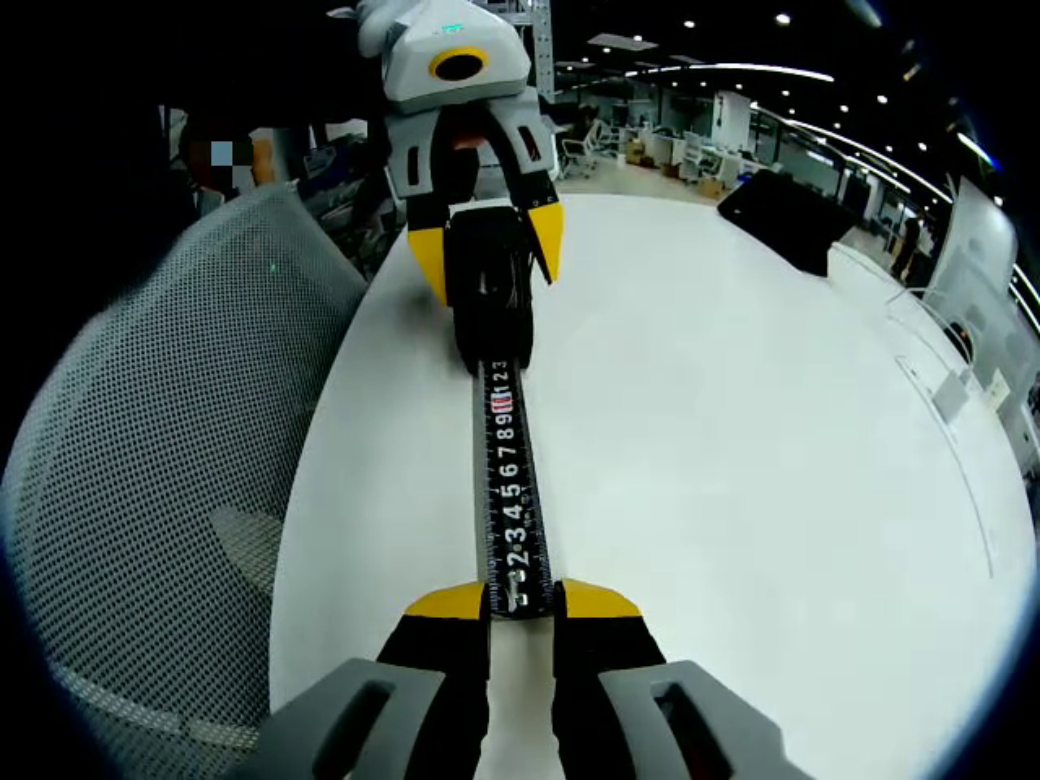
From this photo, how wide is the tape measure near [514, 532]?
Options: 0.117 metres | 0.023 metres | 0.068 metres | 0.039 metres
0.023 metres
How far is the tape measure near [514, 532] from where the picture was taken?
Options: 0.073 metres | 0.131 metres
0.131 metres
